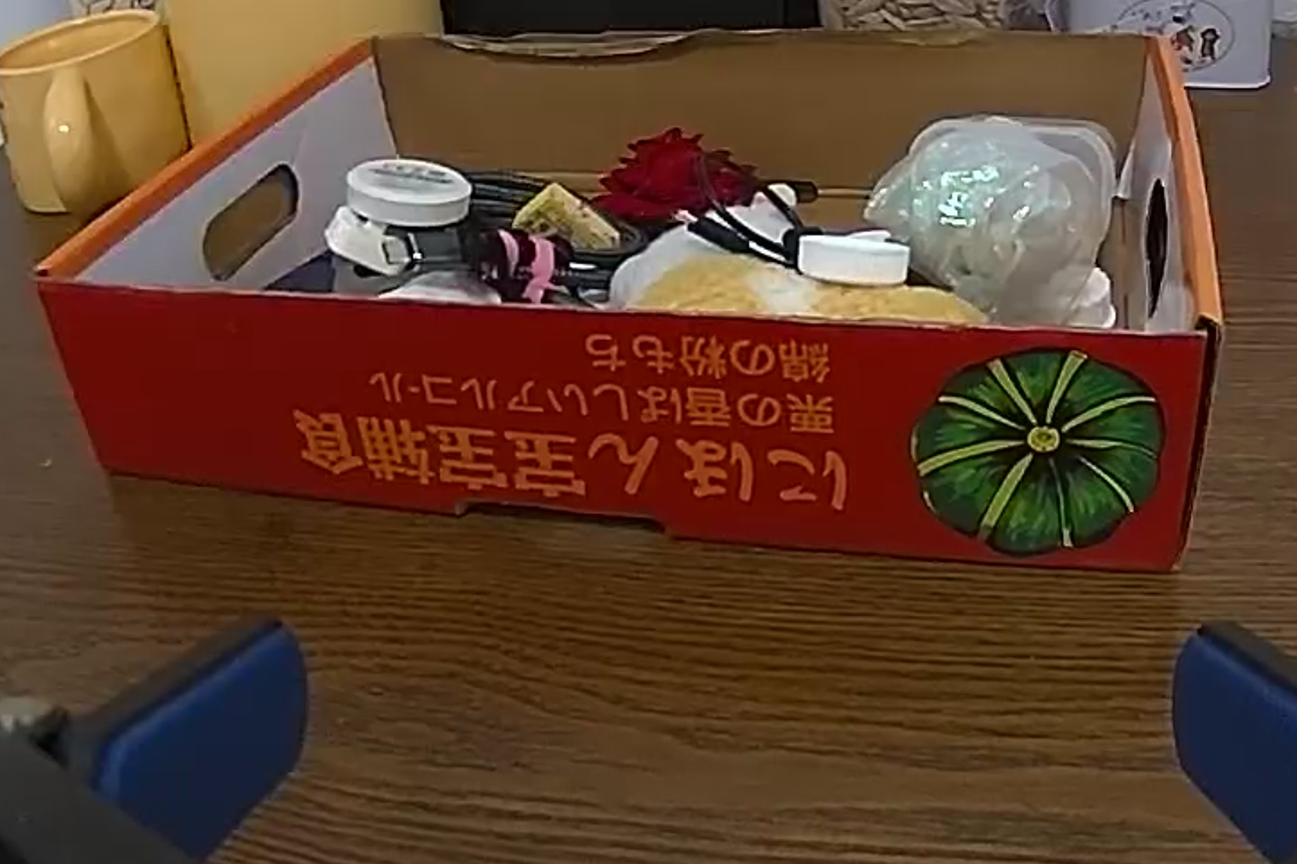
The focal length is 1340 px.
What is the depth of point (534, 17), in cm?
70.7
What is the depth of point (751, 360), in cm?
30.8
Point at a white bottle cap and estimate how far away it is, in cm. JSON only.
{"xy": [866, 255], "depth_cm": 35.4}
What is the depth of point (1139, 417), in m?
0.294
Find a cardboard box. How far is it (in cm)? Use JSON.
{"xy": [697, 426], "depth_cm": 32.2}
